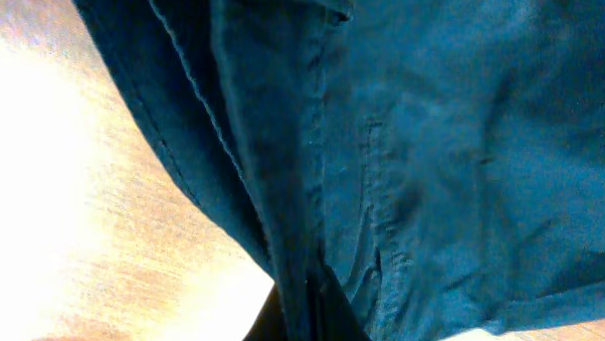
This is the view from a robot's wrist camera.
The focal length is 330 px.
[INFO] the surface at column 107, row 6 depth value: 0.18 m
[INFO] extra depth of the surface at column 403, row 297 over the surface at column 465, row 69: 0.06 m
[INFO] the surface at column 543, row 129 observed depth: 0.23 m
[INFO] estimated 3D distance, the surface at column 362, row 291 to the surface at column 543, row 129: 0.18 m
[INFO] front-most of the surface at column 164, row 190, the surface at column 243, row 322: The surface at column 164, row 190
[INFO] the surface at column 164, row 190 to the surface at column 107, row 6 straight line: 0.12 m
